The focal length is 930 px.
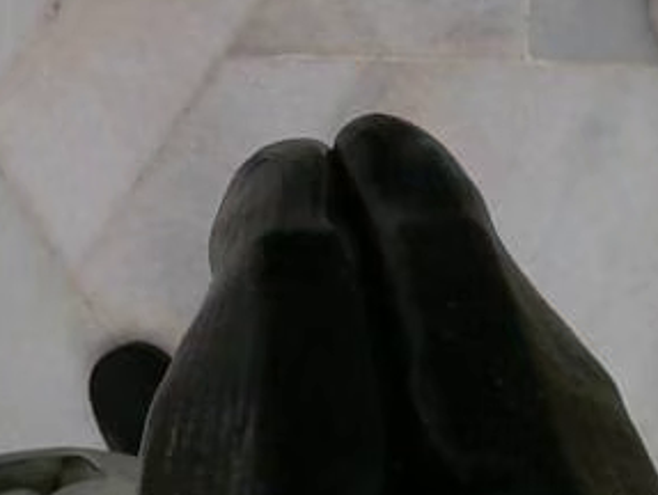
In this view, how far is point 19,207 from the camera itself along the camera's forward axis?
0.642m

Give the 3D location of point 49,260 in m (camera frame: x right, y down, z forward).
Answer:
(-0.194, 0.009, 0.643)

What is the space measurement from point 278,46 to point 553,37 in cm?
19.3

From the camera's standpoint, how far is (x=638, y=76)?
2.166 ft

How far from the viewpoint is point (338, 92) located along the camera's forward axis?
65.0 centimetres

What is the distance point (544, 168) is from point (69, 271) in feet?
1.112

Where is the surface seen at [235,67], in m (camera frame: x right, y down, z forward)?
(-0.065, -0.126, 0.647)

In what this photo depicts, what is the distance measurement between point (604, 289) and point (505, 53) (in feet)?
0.588

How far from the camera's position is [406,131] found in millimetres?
87

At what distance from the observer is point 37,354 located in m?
0.643

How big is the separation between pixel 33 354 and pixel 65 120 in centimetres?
16.4

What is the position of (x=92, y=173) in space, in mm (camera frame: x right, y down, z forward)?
(-164, -52, 644)

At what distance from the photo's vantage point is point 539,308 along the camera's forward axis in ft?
0.232

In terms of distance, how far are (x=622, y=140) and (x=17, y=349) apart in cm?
44.7

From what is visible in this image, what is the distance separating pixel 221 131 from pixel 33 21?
15.4 centimetres

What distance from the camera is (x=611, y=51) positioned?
0.659 meters

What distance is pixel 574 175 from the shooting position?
0.660m

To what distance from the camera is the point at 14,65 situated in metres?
0.642
